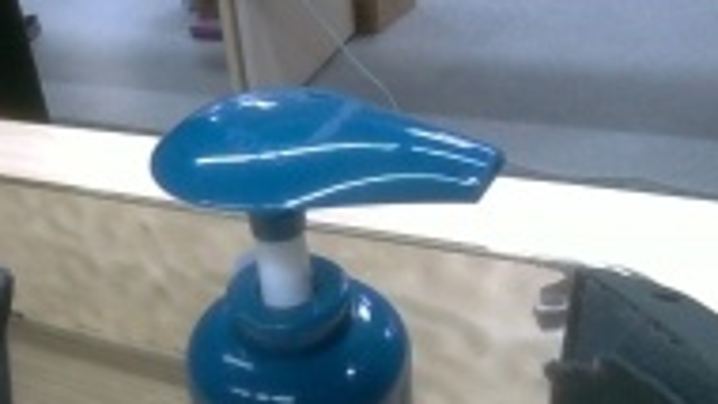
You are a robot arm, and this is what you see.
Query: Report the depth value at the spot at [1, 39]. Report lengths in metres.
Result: approx. 1.244 m
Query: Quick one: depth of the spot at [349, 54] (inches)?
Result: approx. 81.5 in
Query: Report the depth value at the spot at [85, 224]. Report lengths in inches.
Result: approx. 11.9 in
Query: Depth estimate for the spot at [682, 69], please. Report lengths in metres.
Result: approx. 1.872 m
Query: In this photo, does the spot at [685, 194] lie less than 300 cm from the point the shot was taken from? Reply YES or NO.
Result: YES
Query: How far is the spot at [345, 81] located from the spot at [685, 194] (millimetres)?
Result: approx. 776 mm
